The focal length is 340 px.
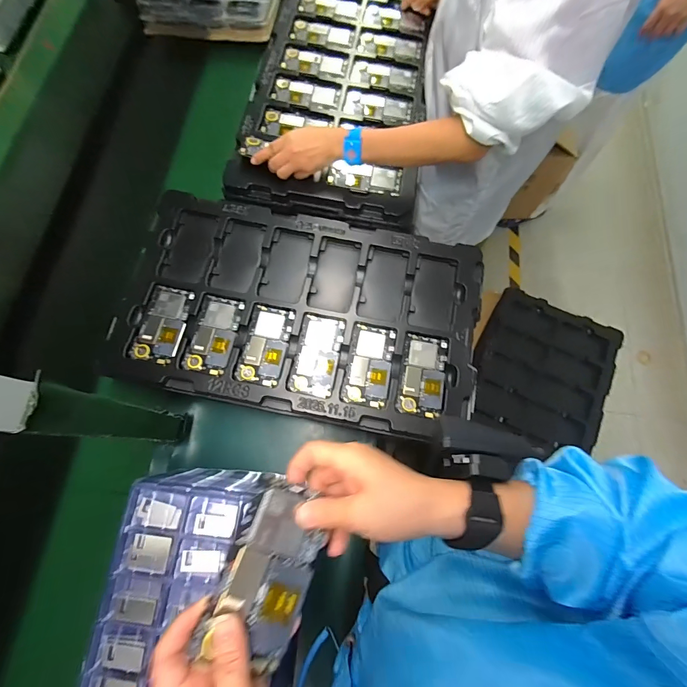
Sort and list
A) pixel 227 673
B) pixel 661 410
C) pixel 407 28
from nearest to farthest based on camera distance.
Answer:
pixel 227 673 < pixel 407 28 < pixel 661 410

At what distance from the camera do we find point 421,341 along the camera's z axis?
1.807 ft

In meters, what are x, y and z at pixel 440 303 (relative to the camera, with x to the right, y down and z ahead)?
(0.163, -0.067, 0.577)

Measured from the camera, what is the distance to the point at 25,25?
0.898 m

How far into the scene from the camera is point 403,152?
52.8 cm

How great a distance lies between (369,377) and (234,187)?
0.396 metres

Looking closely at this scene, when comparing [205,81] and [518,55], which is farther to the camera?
[205,81]

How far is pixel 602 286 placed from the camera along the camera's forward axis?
1.399 metres

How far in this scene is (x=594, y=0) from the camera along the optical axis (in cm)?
36.5

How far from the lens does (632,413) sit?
1.390 m

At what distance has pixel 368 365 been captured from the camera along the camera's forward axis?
538mm

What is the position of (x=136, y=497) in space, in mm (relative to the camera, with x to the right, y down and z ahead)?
(-248, 185, 411)

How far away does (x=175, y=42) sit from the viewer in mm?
800

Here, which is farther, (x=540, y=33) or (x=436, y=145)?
(x=436, y=145)

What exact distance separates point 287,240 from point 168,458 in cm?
41.1

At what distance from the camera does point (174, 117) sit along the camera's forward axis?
0.856 m

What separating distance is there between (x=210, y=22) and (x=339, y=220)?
0.674m

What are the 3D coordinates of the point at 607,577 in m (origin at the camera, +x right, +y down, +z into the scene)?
(0.171, 0.152, 0.223)

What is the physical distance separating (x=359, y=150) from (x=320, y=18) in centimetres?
43.6

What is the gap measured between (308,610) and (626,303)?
160.5 centimetres

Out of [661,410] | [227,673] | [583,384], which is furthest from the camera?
[661,410]

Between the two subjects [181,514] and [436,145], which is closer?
[181,514]

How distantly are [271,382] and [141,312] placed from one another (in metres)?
0.238
